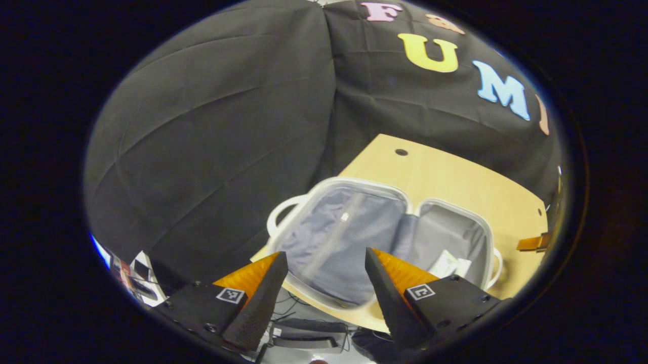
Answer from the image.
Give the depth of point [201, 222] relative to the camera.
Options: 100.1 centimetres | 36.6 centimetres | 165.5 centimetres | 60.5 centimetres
60.5 centimetres
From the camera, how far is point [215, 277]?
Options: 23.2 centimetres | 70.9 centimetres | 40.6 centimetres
70.9 centimetres
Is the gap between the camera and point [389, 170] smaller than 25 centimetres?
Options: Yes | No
No
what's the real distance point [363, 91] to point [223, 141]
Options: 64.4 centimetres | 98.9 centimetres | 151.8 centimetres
98.9 centimetres
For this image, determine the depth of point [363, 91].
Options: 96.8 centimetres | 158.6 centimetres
96.8 centimetres
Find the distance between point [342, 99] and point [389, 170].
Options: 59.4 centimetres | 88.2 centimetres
88.2 centimetres
